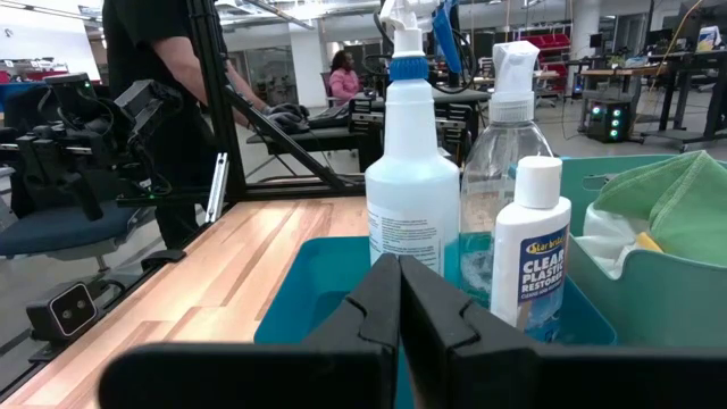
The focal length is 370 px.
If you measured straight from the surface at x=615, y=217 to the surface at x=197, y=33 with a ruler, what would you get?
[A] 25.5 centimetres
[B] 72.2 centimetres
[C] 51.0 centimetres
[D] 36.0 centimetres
B
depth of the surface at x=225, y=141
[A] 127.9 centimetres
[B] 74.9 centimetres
B
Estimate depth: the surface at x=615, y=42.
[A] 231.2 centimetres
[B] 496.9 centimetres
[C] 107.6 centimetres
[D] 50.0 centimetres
B
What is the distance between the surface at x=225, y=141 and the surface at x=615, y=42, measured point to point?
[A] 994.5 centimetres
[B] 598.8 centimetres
B
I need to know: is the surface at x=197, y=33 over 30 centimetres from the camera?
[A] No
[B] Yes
B
